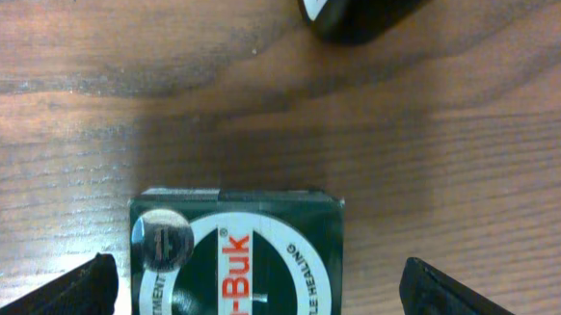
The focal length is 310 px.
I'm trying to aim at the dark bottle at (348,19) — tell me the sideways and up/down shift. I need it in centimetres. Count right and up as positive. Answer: 3.2, 7.3
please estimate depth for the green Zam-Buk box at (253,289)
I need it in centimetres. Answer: 8.9
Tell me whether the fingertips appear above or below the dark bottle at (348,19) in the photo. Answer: below
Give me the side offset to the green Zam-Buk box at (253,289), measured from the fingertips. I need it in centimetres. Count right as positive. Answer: -0.1
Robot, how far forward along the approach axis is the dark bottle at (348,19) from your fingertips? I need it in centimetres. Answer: 5.0
